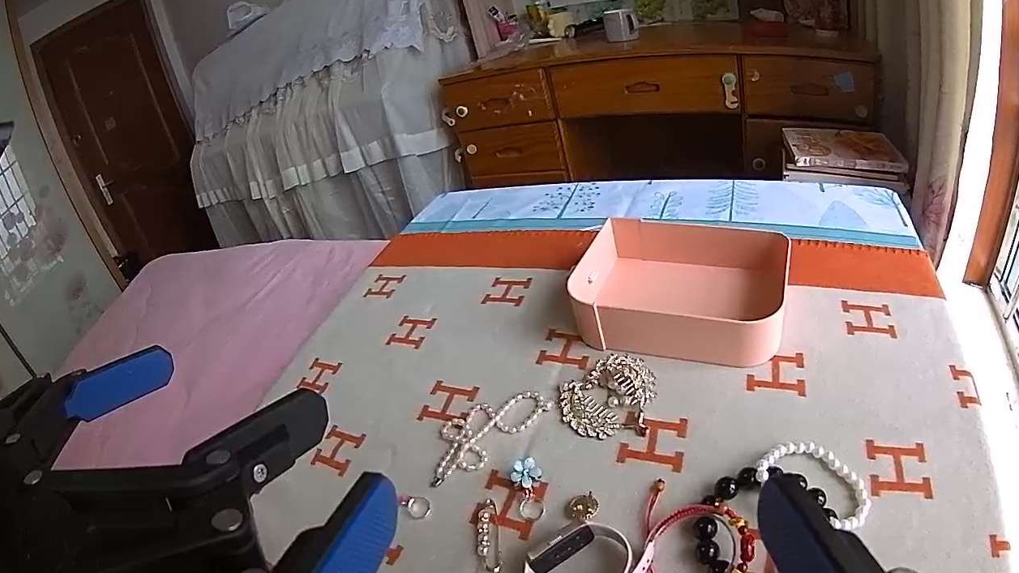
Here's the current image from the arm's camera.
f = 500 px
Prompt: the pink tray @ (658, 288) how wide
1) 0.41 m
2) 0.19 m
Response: 2

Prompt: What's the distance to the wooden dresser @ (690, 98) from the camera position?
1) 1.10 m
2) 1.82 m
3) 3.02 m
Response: 1

